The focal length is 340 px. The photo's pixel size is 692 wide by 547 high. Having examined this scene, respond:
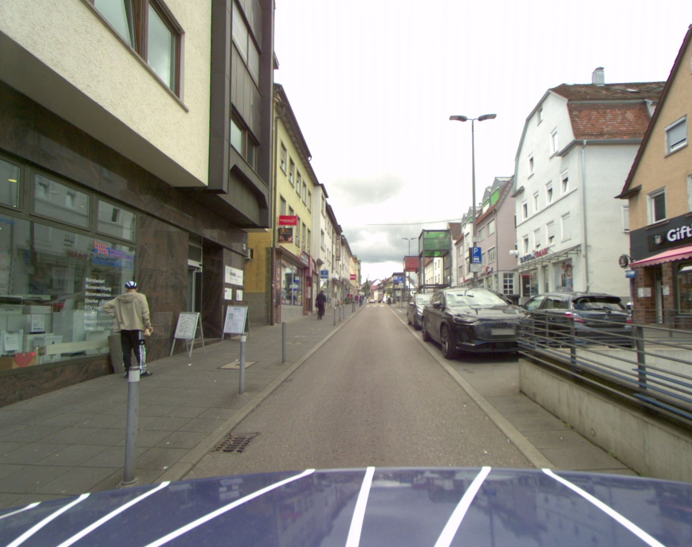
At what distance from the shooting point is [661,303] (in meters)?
14.4

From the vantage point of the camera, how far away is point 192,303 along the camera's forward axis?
1070 cm

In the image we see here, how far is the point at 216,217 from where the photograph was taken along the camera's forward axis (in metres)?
10.4

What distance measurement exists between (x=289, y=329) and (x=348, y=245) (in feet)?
135

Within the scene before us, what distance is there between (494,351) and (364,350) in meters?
4.14

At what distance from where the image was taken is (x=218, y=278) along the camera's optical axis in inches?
428

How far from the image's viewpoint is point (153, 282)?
7636mm

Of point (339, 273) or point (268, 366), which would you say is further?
point (339, 273)

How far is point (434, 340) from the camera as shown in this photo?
28.1ft

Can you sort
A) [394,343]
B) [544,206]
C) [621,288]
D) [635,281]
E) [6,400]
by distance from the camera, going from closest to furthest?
[6,400] → [394,343] → [635,281] → [621,288] → [544,206]

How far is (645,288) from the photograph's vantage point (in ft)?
48.1

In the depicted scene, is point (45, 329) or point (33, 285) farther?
point (33, 285)

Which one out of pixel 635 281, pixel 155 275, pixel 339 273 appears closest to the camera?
pixel 155 275

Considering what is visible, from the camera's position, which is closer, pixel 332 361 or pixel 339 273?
pixel 332 361

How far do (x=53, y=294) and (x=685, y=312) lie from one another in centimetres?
2117

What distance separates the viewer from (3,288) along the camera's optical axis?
6.57 metres

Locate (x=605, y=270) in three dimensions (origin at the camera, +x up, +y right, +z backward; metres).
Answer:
(0.15, 15.32, -19.04)

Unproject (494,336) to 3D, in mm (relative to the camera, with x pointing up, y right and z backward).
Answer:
(-1271, 3011, -6611)

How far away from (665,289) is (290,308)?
17575mm

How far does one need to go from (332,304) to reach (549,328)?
32145mm

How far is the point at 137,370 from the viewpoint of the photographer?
6.11 m

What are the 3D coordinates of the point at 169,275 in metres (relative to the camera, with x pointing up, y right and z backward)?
(-0.07, -4.00, -8.19)

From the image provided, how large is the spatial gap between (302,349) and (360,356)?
2.09 meters
